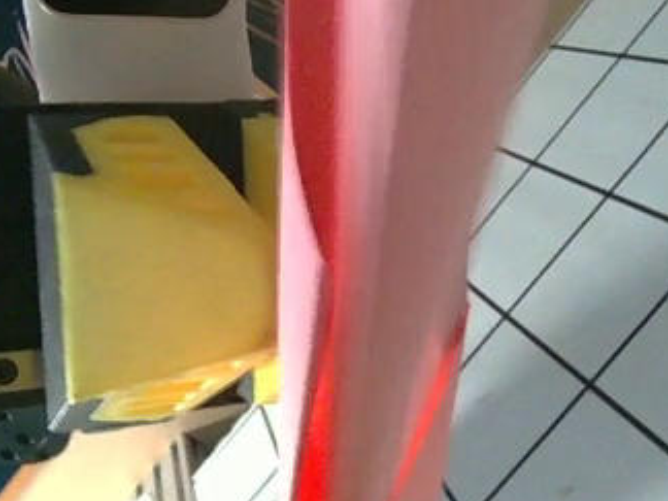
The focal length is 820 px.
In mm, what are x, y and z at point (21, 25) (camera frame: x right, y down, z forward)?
(-261, -187, 671)

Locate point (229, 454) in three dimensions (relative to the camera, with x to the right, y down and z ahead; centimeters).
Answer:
(-9.3, 18.1, 71.5)

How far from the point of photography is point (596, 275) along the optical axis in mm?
488

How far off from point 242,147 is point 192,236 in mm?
52

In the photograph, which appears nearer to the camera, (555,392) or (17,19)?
(555,392)

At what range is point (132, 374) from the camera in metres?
0.11

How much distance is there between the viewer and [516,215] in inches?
23.33

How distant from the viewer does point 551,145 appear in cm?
61.1

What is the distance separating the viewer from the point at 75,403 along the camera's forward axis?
11.5 centimetres

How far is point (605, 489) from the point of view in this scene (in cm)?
39.1

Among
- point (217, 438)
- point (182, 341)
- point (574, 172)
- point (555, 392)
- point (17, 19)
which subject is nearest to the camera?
point (182, 341)

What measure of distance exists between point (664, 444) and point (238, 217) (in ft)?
1.07

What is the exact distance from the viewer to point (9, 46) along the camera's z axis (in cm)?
67.1

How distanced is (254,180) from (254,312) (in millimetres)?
51

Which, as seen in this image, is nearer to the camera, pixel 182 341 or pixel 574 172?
pixel 182 341

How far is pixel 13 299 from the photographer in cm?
17.2

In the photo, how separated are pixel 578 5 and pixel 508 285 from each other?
11.79 inches
